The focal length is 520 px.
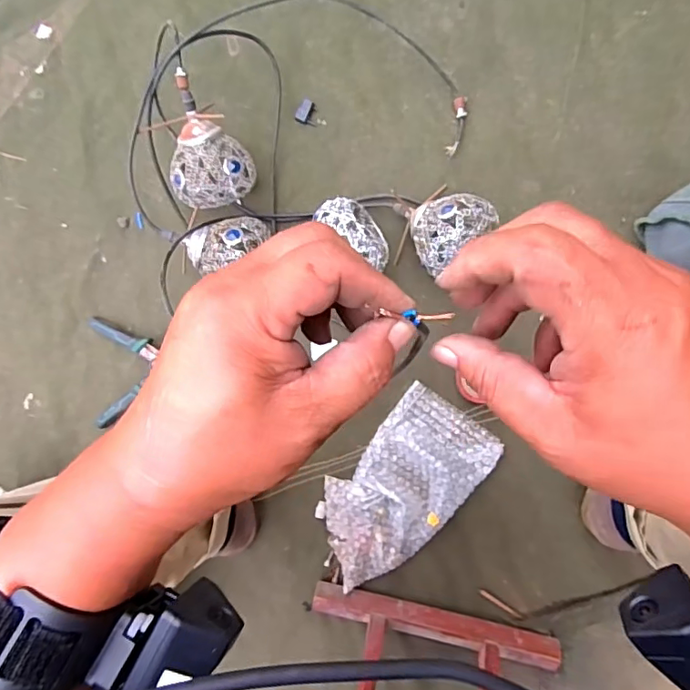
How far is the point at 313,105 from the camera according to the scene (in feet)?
2.288

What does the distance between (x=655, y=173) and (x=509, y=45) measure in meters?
0.247

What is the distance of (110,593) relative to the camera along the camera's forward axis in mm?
199

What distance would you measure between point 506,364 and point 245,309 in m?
0.105

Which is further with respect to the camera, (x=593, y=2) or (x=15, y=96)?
(x=15, y=96)

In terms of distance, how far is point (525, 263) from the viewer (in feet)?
0.576

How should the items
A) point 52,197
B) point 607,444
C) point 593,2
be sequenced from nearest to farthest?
1. point 607,444
2. point 593,2
3. point 52,197

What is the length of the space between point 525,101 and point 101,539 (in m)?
0.693

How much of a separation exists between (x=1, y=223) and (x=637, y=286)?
83.9 centimetres

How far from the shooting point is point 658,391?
170mm

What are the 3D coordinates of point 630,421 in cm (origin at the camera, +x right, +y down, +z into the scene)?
(9.5, 2.6, 17.4)

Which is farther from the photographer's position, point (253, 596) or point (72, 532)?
point (253, 596)

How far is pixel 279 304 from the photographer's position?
18.4 centimetres

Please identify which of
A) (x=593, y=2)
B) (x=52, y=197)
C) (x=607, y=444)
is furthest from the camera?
(x=52, y=197)

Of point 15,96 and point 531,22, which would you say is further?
point 15,96

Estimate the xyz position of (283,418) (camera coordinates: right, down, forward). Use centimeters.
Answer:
(-2.2, 2.6, 18.8)

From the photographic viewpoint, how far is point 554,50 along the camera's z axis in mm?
664

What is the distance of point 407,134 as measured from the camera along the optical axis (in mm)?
689

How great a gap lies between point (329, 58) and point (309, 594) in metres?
0.722

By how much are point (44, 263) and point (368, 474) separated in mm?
538

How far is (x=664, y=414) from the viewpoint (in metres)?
0.171

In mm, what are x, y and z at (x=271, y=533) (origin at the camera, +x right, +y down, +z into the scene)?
(-101, 259, 718)

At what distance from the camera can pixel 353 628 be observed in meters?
0.692
